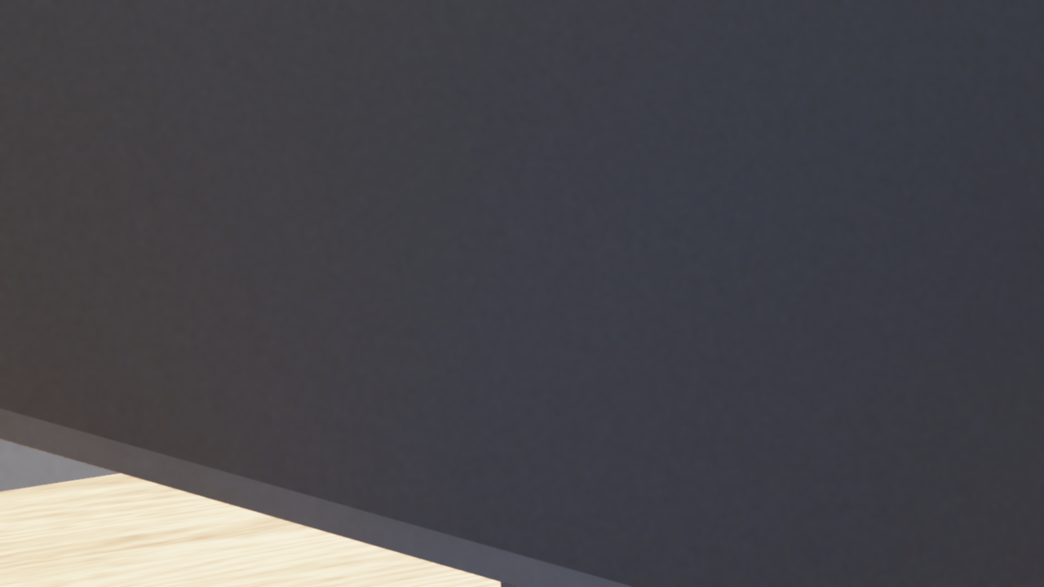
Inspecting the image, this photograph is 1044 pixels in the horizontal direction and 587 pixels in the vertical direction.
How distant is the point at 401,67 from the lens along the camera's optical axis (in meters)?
0.80

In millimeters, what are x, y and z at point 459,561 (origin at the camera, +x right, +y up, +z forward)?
(-17, -74, 865)

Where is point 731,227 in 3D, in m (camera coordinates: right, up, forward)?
(0.052, 0.016, 0.777)

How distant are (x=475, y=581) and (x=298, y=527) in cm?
7.0

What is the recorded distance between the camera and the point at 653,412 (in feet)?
2.67

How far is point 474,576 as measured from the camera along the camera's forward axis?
108.1 cm

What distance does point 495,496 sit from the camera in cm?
84.8

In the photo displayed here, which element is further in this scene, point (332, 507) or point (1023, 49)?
point (332, 507)

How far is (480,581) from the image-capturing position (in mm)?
1078

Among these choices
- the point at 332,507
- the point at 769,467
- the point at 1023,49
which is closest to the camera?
the point at 1023,49

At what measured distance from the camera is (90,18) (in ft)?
2.73

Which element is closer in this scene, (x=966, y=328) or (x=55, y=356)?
(x=966, y=328)

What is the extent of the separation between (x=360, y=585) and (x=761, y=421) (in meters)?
0.31

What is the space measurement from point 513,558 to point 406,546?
0.108ft

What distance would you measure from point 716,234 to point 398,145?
0.289 ft

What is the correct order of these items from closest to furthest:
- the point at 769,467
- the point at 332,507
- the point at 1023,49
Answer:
the point at 1023,49
the point at 769,467
the point at 332,507

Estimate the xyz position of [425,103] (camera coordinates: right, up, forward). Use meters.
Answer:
(-0.025, 0.048, 0.799)

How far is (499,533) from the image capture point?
854 mm

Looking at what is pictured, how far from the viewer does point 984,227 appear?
74.6 cm

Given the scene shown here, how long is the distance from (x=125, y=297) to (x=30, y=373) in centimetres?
4.7

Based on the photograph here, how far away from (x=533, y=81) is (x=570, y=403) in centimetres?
9.2

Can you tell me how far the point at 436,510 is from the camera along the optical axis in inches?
33.84
